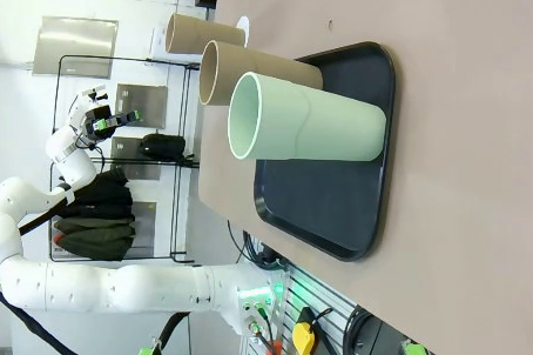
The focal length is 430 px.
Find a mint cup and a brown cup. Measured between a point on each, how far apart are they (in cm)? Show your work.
Mint cup: at (282, 120), depth ≈ 38.3 cm
Brown cup: at (227, 61), depth ≈ 49.4 cm
Difference across the image ≈ 12.6 cm
Depth difference = 49.4 - 38.3 = 11.1 cm
Distance = √(difference across the image² + depth difference²) = √(12.6² + 11.1²) = 16.8 cm
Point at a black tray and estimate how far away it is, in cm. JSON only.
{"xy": [326, 202], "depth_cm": 56.5}
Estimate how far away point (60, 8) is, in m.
3.49
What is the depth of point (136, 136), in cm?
406.5
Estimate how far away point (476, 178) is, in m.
0.34
